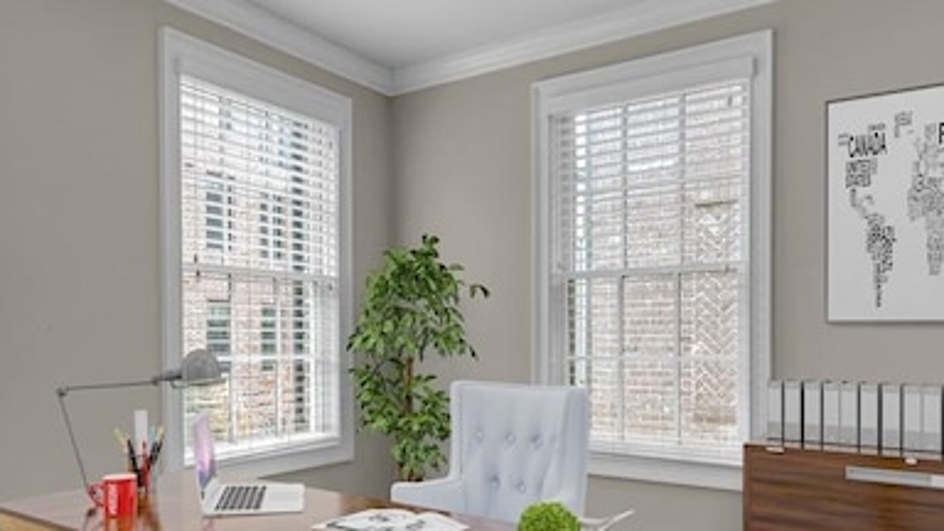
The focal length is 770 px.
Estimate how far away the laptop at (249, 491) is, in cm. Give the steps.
Endpoints: (198, 486), (304, 487)
Real span ≈ 30.9 cm
Span in pixels = √((304 - 198)² + (487 - 486)²) = 106 px
Depth = focal length × real span / span in pixels = 770 × 30.9 / 106 = 224.5 cm
